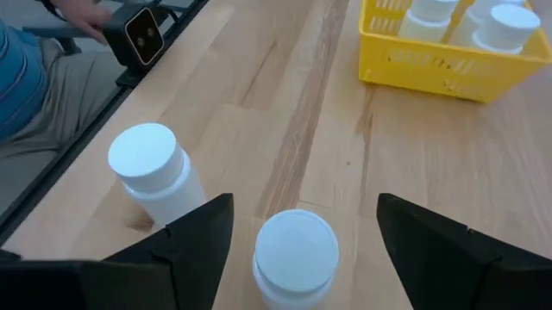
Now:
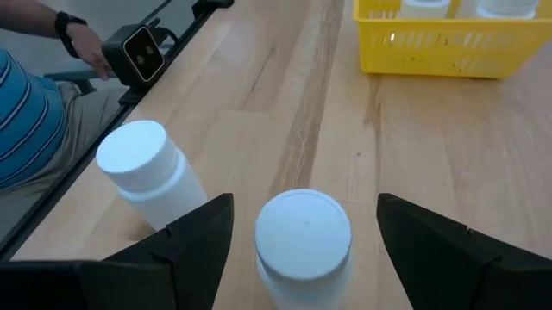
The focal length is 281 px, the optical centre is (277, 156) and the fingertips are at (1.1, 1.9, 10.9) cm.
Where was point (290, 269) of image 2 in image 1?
[285, 283]
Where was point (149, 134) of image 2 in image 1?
[159, 140]
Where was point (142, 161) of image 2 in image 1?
[153, 167]
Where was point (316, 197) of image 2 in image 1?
[310, 218]
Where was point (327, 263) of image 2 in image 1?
[316, 279]
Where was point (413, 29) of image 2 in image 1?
[412, 48]
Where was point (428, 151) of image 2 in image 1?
[410, 167]
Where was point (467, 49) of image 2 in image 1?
[459, 73]
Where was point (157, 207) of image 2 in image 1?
[161, 204]
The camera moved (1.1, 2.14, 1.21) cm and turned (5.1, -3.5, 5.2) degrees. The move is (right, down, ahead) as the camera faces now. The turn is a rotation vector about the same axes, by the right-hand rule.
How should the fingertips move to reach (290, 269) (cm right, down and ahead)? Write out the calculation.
In image 1: (285, 283)
Lens distortion: small
Corrected for the turn = (285, 283) rotated by (-5.1, 3.5, -5.2) degrees = (316, 313)
Disparity in y = 313 - 269 = 44 px
Pixels from centre = 313 - 156 = 157 px
Depth = (focal length · move down - pixels from centre · move ahead) / disparity = (281 · 2.14 - 157 · 1.21) / 44 = (601.34 - 189.97) / 44 = 411.37 / 44 = 9.3 cm
Right of the camera = (x - centre x) · depth / focal length = (290 - 277) · 9.3 / 281 = 0.4 cm
Down from the camera = (y - centre y) · depth / focal length = (269 - 156) · 9.3 / 281 = 3.7 cm
Offset = (right, down, depth) - fingertips = (0.4, 3.7, 9.3) - (1.1, 1.9, 10.9) = (-0.7, 1.8, -1.6) cm
Is that point where the fingertips would close? maybe
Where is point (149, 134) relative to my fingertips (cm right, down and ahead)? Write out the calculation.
In image 1: (159, 140)
Lens distortion: small
Corrected for the turn = (159, 140) rotated by (-5.1, 3.5, -5.2) degrees = (179, 175)
Disparity in y = 175 - 134 = 41 px
Pixels from centre = 175 - 156 = 19 px
Depth = (focal length · move down - pixels from centre · move ahead) / disparity = (281 · 2.14 - 19 · 1.21) / 41 = (601.34 - 22.99) / 41 = 578.35 / 41 = 14.1 cm
Right of the camera = (x - centre x) · depth / focal length = (149 - 277) · 14.1 / 281 = -6.4 cm
Down from the camera = (y - centre y) · depth / focal length = (134 - 156) · 14.1 / 281 = -1.1 cm
Offset = (right, down, depth) - fingertips = (-6.4, -1.1, 14.1) - (1.1, 1.9, 10.9) = (-7.5, -3.0, 3.2) cm
Is that point where the fingertips would close? no
